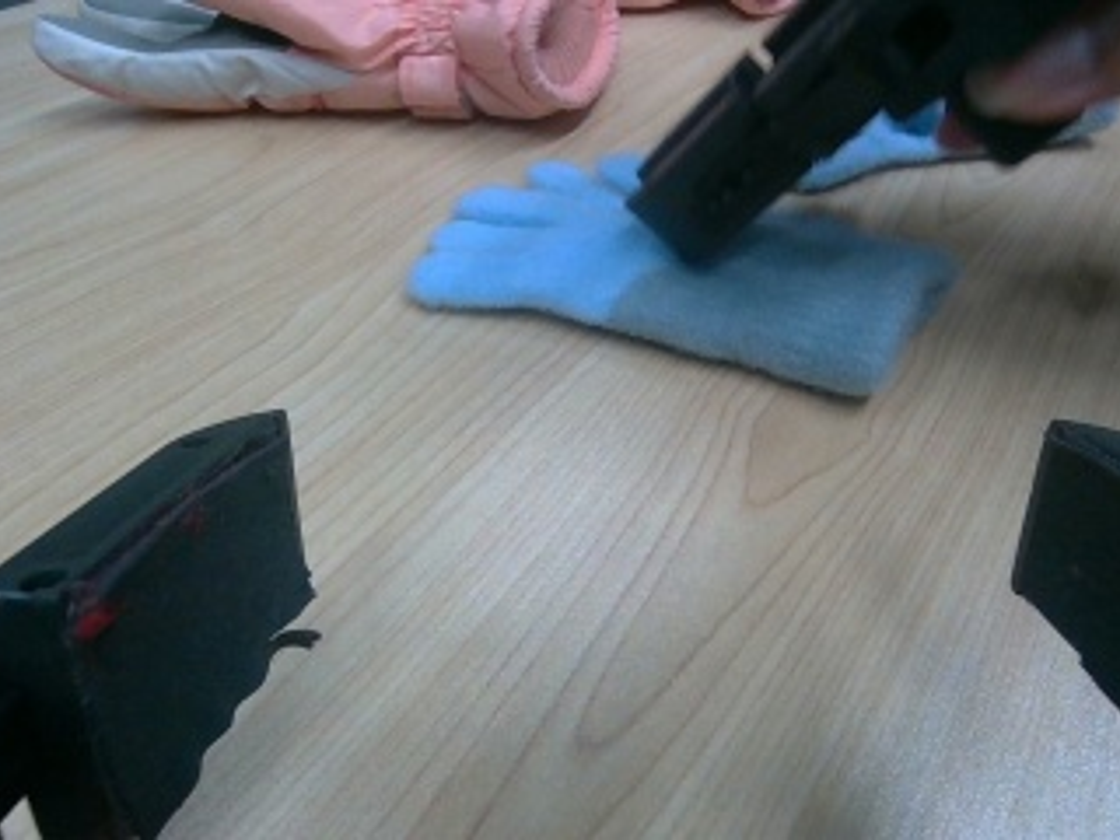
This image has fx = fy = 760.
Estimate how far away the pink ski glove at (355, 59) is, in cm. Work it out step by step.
Real size ~ 20.7 cm
Edge pixels: (43, 59), (614, 59)
Size in the image = 614 - 43 = 571 px
Distance = focal length * real size / size in the image = 760 * 20.7 / 571 = 27.6 cm
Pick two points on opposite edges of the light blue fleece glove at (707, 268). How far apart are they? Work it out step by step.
Real size ~ 13.3 cm
Edge pixels: (457, 216), (929, 315)
Size in the image = sqrt((929 - 457)**2 + (315 - 216)**2) = 482 px
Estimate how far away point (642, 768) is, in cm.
11.9
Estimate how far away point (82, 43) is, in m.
0.269
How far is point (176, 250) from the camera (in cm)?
22.7
